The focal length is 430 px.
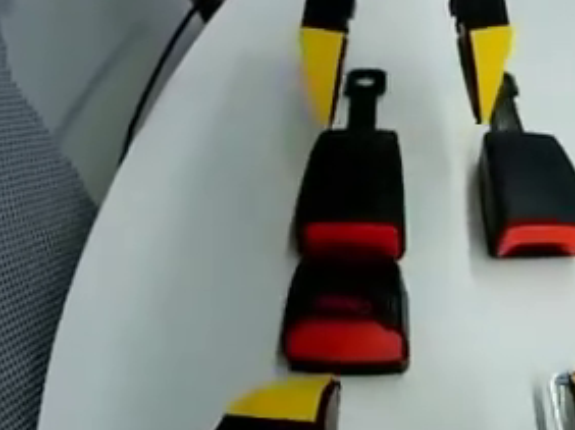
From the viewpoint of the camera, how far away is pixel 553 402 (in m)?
0.148

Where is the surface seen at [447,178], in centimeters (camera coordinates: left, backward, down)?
(-9.0, -23.1, -2.1)

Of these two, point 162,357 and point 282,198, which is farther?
point 282,198

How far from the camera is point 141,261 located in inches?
9.22

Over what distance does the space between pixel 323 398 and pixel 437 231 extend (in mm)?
141

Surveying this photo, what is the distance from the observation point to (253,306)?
20.7 cm

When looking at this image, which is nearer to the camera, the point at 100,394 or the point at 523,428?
the point at 523,428

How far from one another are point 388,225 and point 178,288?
0.372ft

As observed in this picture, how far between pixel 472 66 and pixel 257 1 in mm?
290

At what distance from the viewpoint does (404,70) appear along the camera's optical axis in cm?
29.8

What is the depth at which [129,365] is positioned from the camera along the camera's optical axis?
0.199m

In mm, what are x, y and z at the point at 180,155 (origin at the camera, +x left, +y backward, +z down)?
(72, -279, -36)

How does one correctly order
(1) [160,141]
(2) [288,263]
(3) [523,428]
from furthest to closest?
(1) [160,141] > (2) [288,263] > (3) [523,428]

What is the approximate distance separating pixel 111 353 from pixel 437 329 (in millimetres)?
163

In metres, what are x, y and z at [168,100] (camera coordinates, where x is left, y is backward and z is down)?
(0.097, -0.320, -0.083)

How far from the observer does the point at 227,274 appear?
0.723 feet

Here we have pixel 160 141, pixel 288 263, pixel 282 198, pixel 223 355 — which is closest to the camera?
pixel 223 355

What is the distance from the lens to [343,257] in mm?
190

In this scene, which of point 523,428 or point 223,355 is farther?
point 223,355

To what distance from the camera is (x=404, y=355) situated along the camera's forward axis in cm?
16.1

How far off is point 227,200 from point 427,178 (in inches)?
4.54

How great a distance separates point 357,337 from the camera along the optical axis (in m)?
0.161

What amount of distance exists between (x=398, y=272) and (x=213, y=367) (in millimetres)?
97
